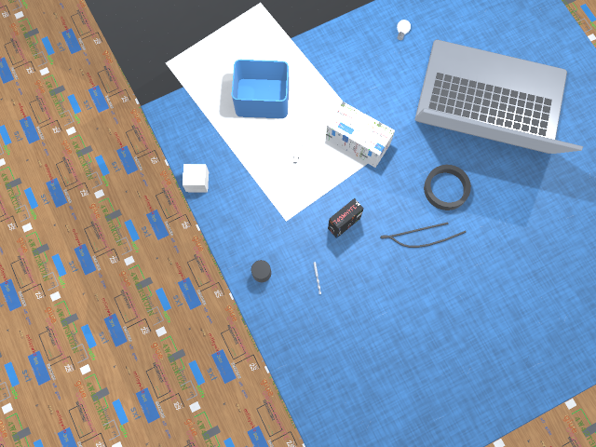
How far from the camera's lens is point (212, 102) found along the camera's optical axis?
1468 mm

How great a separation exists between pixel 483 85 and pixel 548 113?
0.15 m

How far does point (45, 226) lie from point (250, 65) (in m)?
1.02

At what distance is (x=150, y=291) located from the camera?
6.595ft

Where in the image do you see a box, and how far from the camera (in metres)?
(358, 134), 1.364 metres

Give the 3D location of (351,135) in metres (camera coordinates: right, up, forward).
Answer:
(0.113, 0.185, 1.363)

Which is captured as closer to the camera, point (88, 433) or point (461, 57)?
point (461, 57)

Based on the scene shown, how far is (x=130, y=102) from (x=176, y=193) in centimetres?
36.4

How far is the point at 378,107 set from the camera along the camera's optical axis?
1464 millimetres

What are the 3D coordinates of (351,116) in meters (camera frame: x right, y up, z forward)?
(0.114, 0.226, 1.375)

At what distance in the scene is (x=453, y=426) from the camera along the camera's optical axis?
1.28 metres

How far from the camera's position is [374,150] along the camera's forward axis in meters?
1.35

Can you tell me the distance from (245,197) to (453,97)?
52.0 cm

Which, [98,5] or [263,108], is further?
[98,5]

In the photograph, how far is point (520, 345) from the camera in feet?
4.32

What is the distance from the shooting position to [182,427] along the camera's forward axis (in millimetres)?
1900

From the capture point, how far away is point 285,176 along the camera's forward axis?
4.655ft
